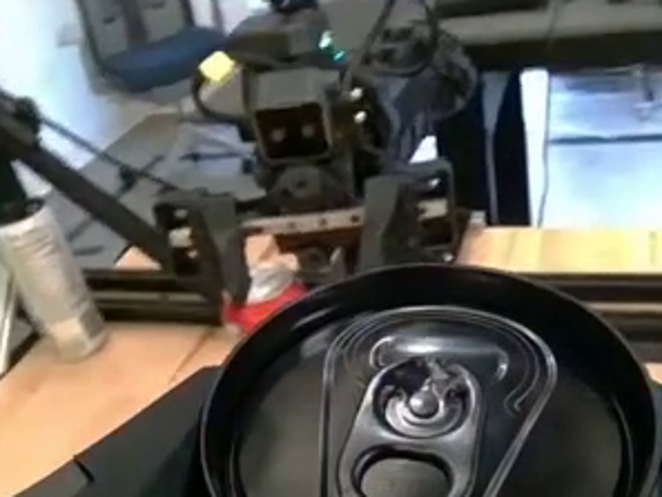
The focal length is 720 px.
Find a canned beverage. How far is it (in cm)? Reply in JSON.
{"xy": [30, 239], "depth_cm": 63.9}
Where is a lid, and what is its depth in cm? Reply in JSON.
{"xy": [431, 462], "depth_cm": 8.5}
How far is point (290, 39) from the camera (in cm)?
45.4
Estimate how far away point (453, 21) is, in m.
0.964
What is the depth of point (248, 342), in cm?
9.9
